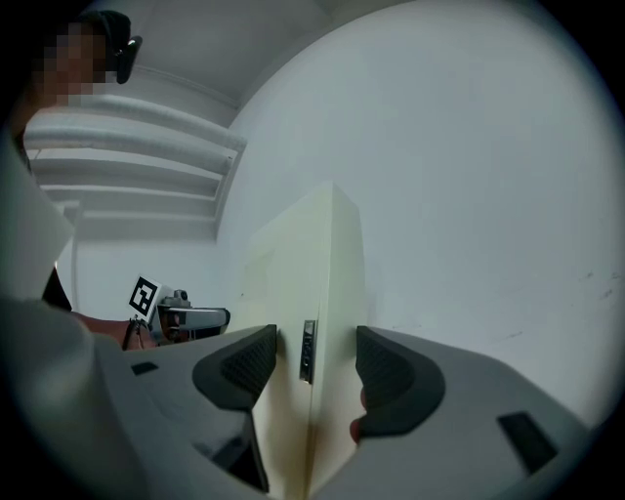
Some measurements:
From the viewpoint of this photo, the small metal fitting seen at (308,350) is 79 millimeters away.
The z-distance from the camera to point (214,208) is 976 millimeters.
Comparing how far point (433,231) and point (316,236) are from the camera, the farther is point (433,231).
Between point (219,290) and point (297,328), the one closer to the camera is point (297,328).
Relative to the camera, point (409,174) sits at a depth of 275 millimeters.
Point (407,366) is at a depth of 44 millimeters.
